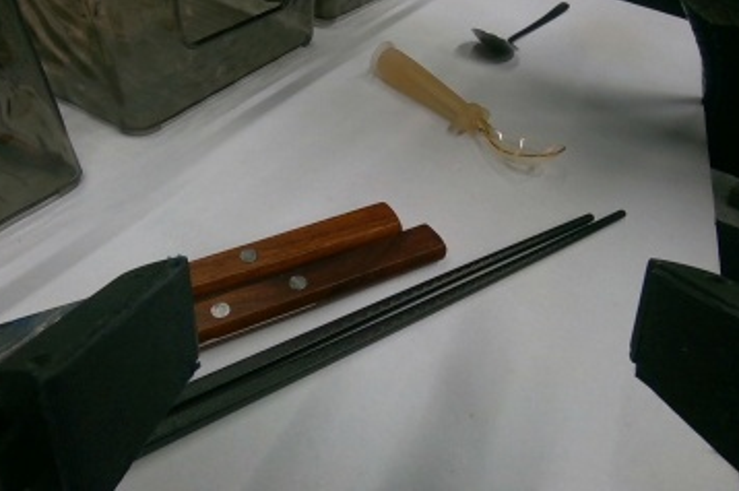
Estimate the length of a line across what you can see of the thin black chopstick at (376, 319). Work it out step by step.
Physical size ≈ 1.2 cm
Edge pixels: (370, 306), (385, 336)
Size in the image = √((385 − 370)² + (336 − 306)²) = 34 px
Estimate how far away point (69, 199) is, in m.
0.174
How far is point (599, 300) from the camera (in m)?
0.183
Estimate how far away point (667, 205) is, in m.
0.237
